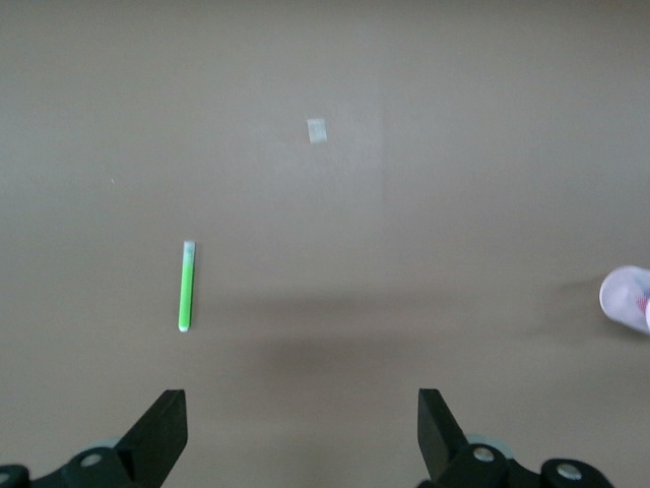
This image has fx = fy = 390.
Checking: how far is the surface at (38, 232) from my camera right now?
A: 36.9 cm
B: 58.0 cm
B

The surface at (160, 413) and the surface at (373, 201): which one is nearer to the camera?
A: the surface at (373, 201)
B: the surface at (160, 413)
B

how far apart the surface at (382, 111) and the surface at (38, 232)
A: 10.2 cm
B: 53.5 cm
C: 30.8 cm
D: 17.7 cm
B

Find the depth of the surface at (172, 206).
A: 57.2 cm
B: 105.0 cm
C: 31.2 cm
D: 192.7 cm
A

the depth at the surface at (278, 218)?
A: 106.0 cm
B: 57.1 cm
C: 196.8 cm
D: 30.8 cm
B

